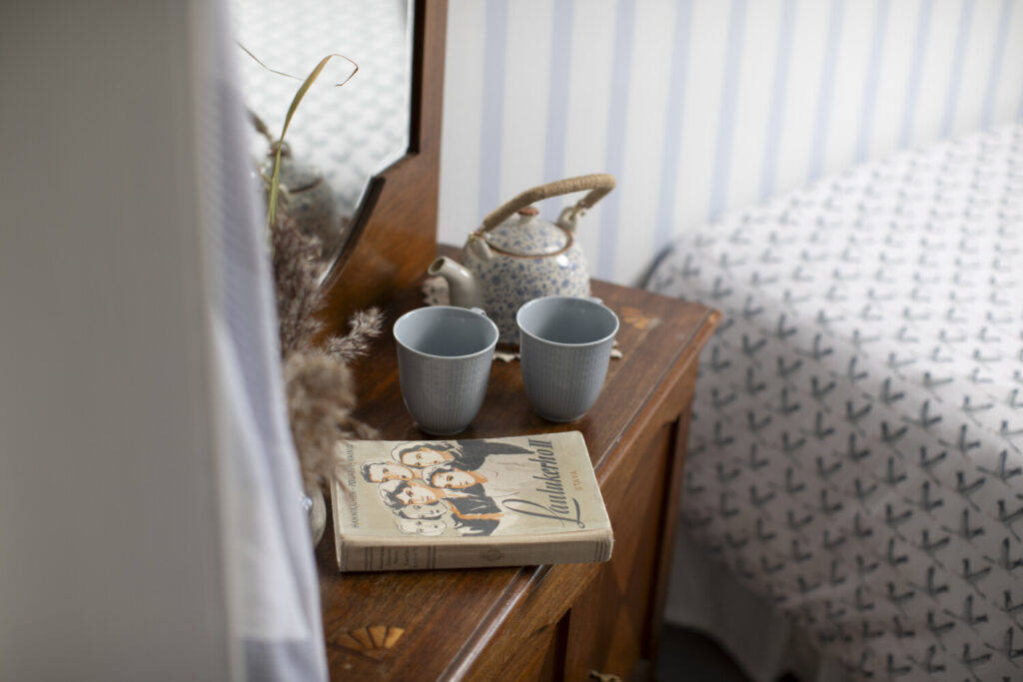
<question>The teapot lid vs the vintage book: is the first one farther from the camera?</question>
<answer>yes</answer>
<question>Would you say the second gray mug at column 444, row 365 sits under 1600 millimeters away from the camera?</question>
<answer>yes</answer>
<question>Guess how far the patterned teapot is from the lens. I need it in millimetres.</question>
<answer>approximately 1202 millimeters</answer>
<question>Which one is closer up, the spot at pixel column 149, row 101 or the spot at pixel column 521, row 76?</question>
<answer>the spot at pixel column 149, row 101</answer>
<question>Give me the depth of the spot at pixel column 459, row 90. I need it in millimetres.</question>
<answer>approximately 1468 millimeters</answer>
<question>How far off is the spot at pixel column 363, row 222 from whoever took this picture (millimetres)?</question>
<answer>approximately 1169 millimeters</answer>
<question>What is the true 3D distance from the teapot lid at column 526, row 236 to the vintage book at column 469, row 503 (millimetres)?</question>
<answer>approximately 331 millimeters</answer>
